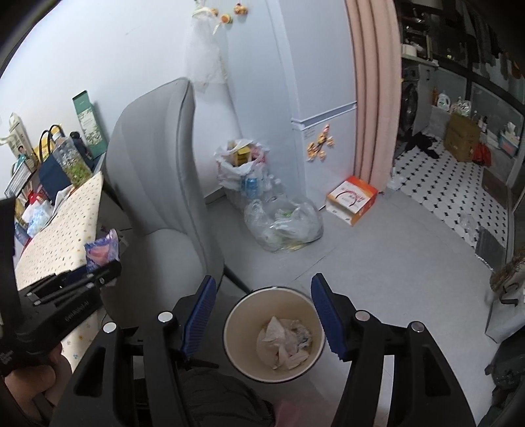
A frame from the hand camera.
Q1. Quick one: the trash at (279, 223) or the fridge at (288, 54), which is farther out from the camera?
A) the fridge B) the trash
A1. B

